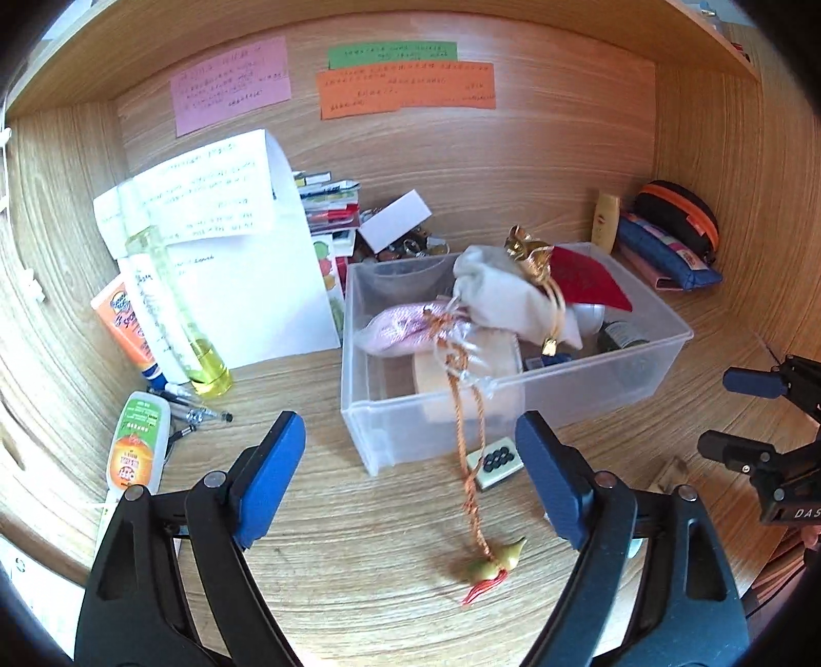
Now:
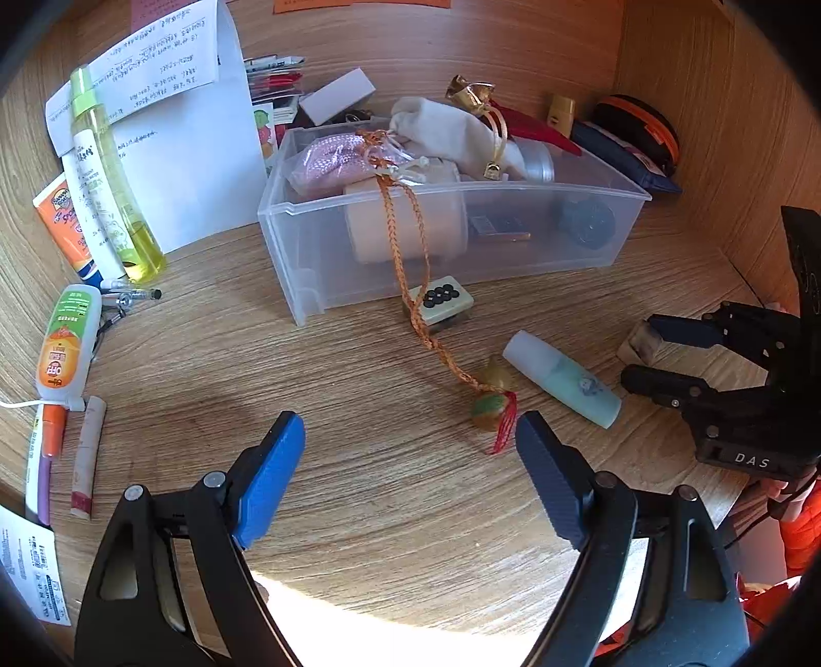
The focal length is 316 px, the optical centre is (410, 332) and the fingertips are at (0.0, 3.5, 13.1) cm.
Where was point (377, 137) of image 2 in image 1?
[443, 318]
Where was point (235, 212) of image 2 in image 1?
[301, 341]
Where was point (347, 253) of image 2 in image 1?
[414, 413]
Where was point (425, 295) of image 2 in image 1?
[485, 458]
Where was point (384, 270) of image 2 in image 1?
[449, 429]
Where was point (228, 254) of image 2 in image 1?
[296, 386]
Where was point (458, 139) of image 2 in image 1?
[519, 313]
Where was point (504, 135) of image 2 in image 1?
[561, 307]
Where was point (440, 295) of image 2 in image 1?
[498, 459]
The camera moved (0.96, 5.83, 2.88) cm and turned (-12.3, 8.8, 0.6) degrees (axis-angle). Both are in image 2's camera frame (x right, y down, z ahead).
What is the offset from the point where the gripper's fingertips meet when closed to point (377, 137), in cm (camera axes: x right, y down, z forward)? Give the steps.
In image 1: (443, 318)
Lens distortion: too large to triangulate
Depth ≈ 14.8 cm
Right of the camera ≈ -1.8 cm
Down from the camera ≈ -10.7 cm
From the fingertips = (right, down, depth) - fingertips = (-1.8, -10.7, 14.8) - (0.0, 3.5, 13.1) = (-1.8, -14.2, 1.7) cm
Between the fingers? no
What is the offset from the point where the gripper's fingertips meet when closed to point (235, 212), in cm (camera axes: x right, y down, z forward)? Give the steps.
In image 1: (301, 341)
Lens distortion: too large to triangulate
Depth ≈ 24.3 cm
Right of the camera ≈ -16.1 cm
Down from the camera ≈ -11.1 cm
From the fingertips = (right, down, depth) - fingertips = (-16.1, -11.1, 24.3) - (0.0, 3.5, 13.1) = (-16.1, -14.6, 11.2) cm
Between the fingers? no
